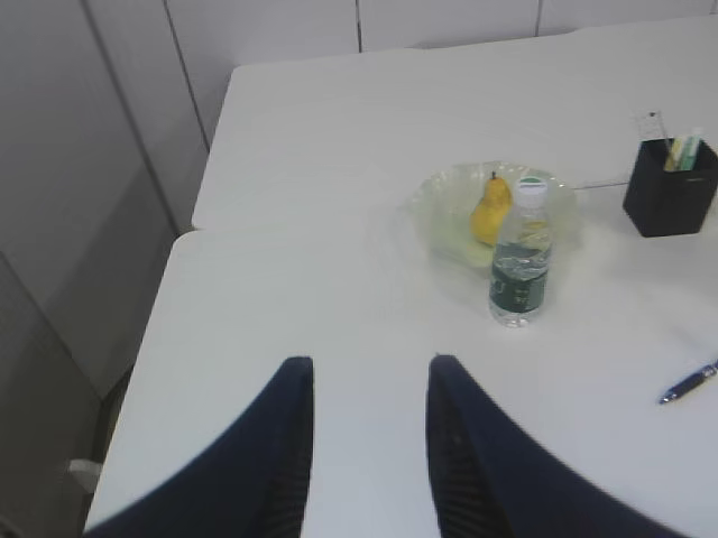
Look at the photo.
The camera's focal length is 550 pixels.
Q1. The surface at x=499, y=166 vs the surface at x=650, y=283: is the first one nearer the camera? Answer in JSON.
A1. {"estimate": false}

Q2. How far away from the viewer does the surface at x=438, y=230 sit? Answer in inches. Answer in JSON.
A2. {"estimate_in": 29.8}

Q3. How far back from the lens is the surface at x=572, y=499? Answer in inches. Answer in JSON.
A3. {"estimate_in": 2.7}

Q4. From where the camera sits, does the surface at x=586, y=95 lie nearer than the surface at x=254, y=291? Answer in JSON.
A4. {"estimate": false}

